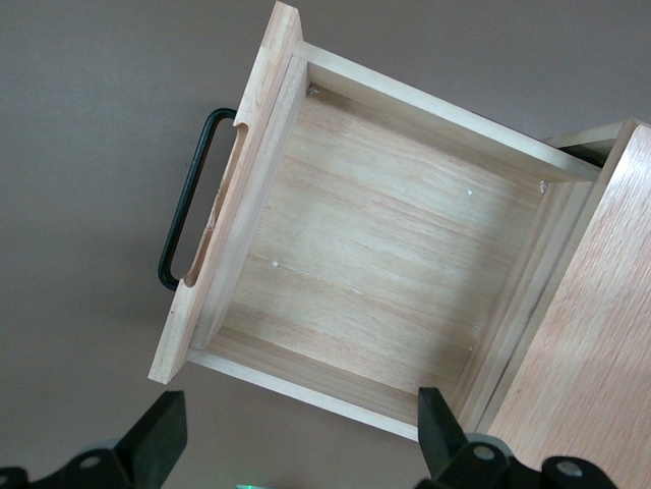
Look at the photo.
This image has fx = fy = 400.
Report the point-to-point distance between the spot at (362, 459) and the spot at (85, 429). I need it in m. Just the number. 0.470
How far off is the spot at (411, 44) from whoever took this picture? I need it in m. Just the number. 0.569
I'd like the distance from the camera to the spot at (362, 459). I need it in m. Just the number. 0.677
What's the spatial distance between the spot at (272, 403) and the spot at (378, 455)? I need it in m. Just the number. 0.207
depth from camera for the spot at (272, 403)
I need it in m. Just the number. 0.656
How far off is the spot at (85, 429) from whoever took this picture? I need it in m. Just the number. 0.657
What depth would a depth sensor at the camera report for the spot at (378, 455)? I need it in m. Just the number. 0.676
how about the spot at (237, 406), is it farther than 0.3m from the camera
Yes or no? Yes.
